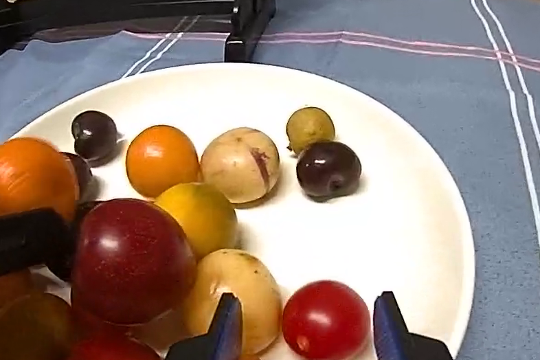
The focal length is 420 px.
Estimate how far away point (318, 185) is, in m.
0.201
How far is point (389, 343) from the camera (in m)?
0.100
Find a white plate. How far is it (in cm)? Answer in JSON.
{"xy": [402, 237], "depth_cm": 18.1}
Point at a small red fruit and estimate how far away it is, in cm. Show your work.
Position in the image: (325, 318)
Opposite edges: (295, 292), (357, 354)
Size in pixels = √((357 − 295)² + (354 − 292)²) = 88 px
True size ≈ 3.0 cm
Depth = focal length × true size ÷ size in pixels = 420 × 3.0 ÷ 88 = 14.3 cm
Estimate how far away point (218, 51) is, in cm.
35.1
